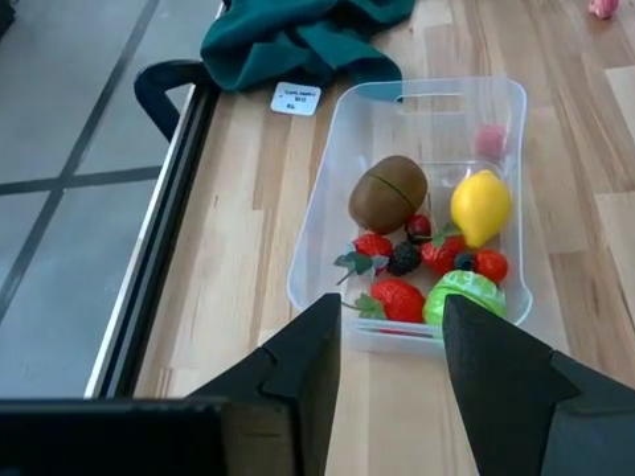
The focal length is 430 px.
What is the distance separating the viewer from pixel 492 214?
289mm

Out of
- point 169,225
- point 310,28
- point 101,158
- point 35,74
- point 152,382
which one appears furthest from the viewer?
point 35,74

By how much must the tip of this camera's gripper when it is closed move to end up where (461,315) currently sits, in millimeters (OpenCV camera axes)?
(9, -4, -18)

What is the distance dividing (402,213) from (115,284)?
4.933 feet

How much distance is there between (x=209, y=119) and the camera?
1.614ft

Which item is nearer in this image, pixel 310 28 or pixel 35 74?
pixel 310 28

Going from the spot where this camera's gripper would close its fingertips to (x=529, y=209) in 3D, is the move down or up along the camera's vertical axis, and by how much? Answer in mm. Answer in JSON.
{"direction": "up", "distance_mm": 43}

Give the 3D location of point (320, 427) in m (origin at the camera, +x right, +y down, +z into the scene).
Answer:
(0.001, 0.032, 0.073)

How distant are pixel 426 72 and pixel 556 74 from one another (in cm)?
12.7

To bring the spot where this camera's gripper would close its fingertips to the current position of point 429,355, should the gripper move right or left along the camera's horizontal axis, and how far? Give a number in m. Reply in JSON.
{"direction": "right", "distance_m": 0.056}

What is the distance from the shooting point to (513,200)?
31.6cm

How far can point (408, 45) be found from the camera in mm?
474

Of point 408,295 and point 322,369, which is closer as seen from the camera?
point 322,369

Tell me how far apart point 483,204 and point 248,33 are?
0.33 meters

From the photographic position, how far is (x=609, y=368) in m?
0.25

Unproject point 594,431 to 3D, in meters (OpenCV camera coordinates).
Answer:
(0.034, 0.024, 0.048)

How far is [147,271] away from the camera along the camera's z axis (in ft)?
1.26

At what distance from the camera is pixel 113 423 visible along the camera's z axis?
0.119ft

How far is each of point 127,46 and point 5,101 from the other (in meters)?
0.73

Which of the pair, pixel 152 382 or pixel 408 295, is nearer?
pixel 408 295

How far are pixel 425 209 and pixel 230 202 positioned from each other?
18.5 cm

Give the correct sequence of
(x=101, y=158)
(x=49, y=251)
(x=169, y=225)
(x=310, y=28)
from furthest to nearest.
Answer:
1. (x=101, y=158)
2. (x=49, y=251)
3. (x=310, y=28)
4. (x=169, y=225)

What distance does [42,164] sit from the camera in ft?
6.97

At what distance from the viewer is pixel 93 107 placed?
89.17 inches

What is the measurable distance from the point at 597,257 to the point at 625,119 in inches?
5.56

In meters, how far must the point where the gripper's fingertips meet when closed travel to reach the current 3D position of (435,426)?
0.19

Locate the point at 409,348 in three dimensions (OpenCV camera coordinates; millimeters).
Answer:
(64, 77, 291)
